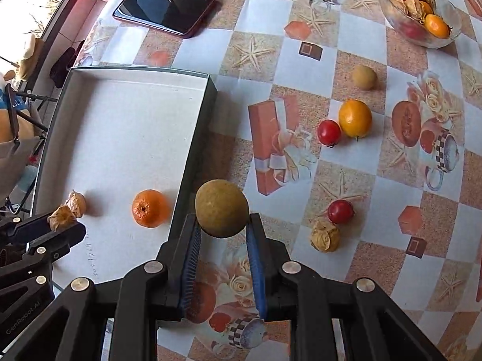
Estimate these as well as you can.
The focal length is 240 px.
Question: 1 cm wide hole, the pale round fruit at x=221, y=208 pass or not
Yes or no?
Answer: No

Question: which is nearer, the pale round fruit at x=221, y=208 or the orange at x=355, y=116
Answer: The pale round fruit

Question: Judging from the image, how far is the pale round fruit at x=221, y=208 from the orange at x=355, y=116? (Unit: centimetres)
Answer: Approximately 15.5 cm

